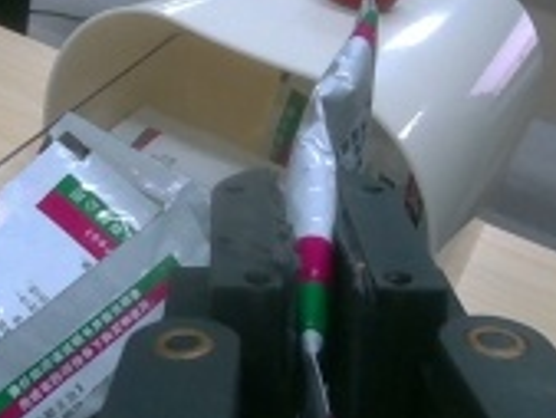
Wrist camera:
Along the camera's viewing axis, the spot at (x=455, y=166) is 19.0 cm out.
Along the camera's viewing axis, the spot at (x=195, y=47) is 25.8 cm out.
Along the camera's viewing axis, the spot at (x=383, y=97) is 17.7 cm out.
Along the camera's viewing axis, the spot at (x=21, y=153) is 20.4 cm out.
